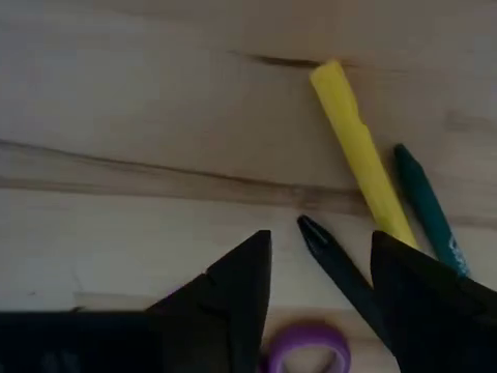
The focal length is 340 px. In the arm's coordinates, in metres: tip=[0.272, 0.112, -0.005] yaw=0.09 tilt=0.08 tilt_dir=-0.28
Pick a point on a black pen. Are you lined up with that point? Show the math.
Black pen: pixel (339, 271)
Spot straight below the gripper: (321, 236)
Error right in the image ≈ 0.007 m
Error up in the image ≈ -0.014 m
Image right, in the arm's axes = (cos(yaw), sin(yaw)) = (cos(0.09), sin(0.09)) = (0.996, 0.090)
Image up, in the arm's axes = (-sin(yaw), cos(yaw)) = (-0.090, 0.996)
Move = error right × image right + error up × image up = 0.007 × (0.996, 0.090) + (-0.014) × (-0.090, 0.996) = (0.008, -0.013) m
Target = tip + move = (0.272, 0.112) + (0.008, -0.013) = (0.280, 0.099) m
Distance to move = √(0.008² + (-0.013)²) = 0.015 m
Lined up (within 0.02 m)? 0.015 < 0.02, so yes
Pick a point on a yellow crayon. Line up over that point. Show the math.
Yellow crayon: pixel (362, 155)
Spot straight below the gripper: (321, 236)
Error right in the image ≈ 0.011 m
Error up in the image ≈ 0.031 m
Image right, in the arm's axes = (cos(yaw), sin(yaw)) = (cos(0.09), sin(0.09)) = (0.996, 0.090)
Image up, in the arm's axes = (-sin(yaw), cos(yaw)) = (-0.090, 0.996)
Move = error right × image right + error up × image up = 0.011 × (0.996, 0.090) + 0.031 × (-0.090, 0.996) = (0.008, 0.032) m
Target = tip + move = (0.272, 0.112) + (0.008, 0.032) = (0.280, 0.144) m
Distance to move = √(0.008² + 0.032²) = 0.033 m
Lined up already (within 0.02 m)? 0.033 ≥ 0.02, so no
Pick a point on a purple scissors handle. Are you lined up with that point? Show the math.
Purple scissors handle: pixel (311, 347)
Spot straight below the gripper: (321, 236)
Error right in the image ≈ -0.002 m
Error up in the image ≈ -0.057 m
Image right, in the arm's axes = (cos(yaw), sin(yaw)) = (cos(0.09), sin(0.09)) = (0.996, 0.090)
Image up, in the arm's axes = (-sin(yaw), cos(yaw)) = (-0.090, 0.996)
Move = error right × image right + error up × image up = -0.002 × (0.996, 0.090) + (-0.057) × (-0.090, 0.996) = (0.003, -0.057) m
Target = tip + move = (0.272, 0.112) + (0.003, -0.057) = (0.275, 0.055) m
Distance to move = √(0.003² + (-0.057)²) = 0.057 m
Lined up (within 0.02 m)? 0.057 ≥ 0.02, so no
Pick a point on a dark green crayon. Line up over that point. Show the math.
Dark green crayon: pixel (429, 207)
Spot straight below the gripper: (321, 236)
Error right in the image ≈ 0.034 m
Error up in the image ≈ 0.012 m
Image right, in the arm's axes = (cos(yaw), sin(yaw)) = (cos(0.09), sin(0.09)) = (0.996, 0.090)
Image up, in the arm's axes = (-sin(yaw), cos(yaw)) = (-0.090, 0.996)
Move = error right × image right + error up × image up = 0.034 × (0.996, 0.090) + 0.012 × (-0.090, 0.996) = (0.033, 0.015) m
Target = tip + move = (0.272, 0.112) + (0.033, 0.015) = (0.305, 0.127) m
Distance to move = √(0.033² + 0.015²) = 0.036 m
Lined up already (within 0.02 m)? 0.036 ≥ 0.02, so no
